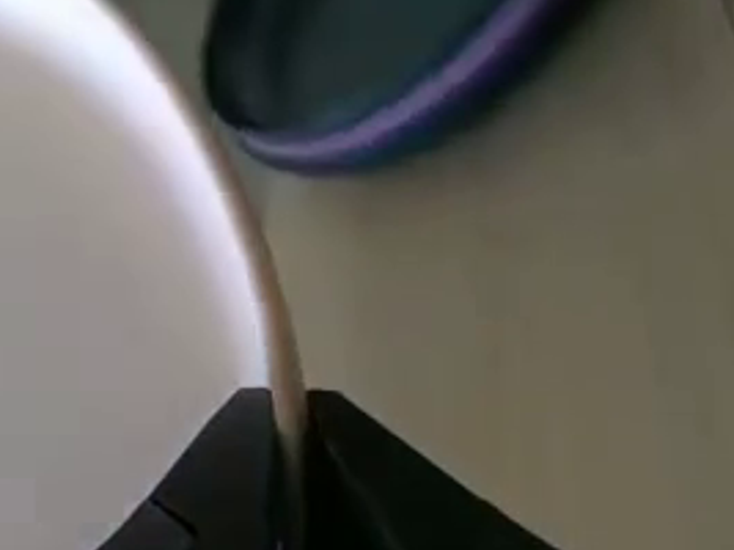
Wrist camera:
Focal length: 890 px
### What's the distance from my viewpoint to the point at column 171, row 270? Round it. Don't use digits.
Twelve centimetres

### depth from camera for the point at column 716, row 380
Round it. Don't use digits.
Twenty-four centimetres

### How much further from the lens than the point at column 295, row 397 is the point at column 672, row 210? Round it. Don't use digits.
Eighteen centimetres

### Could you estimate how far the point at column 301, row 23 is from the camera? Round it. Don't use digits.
Forty-two centimetres

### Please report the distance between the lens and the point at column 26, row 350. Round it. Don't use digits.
Twelve centimetres

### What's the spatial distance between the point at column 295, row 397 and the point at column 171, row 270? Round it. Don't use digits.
Three centimetres

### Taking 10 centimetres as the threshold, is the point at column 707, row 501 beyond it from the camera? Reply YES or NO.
YES

